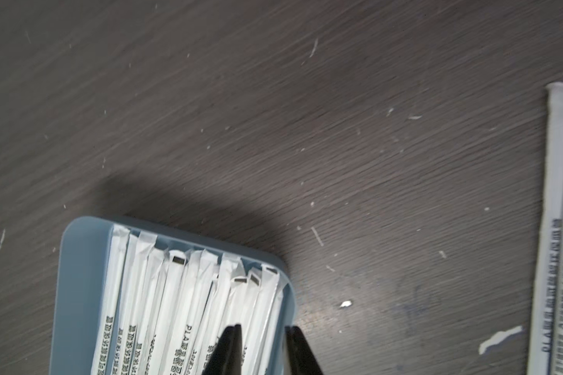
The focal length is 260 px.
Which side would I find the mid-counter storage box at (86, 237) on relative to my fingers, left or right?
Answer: left
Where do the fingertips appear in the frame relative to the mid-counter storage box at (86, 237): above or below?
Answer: below
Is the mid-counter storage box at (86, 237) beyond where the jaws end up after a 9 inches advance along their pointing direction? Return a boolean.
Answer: false
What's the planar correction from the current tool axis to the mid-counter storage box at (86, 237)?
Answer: left 5.9 inches / down 1.5 inches
